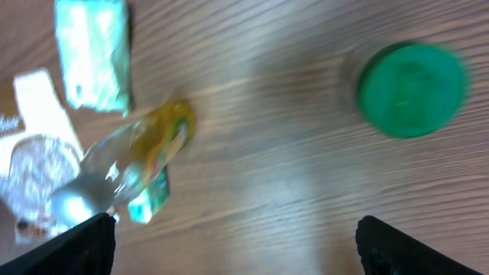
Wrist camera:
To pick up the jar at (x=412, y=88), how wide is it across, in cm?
6.5 cm or so.
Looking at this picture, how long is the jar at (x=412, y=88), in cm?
Best guess, 10.6 cm.
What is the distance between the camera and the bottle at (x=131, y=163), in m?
The bottle at (x=131, y=163) sits about 0.174 m away.
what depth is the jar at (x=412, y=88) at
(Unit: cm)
I'd say 16.1 cm.
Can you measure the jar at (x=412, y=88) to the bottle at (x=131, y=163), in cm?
They're about 19.6 cm apart.
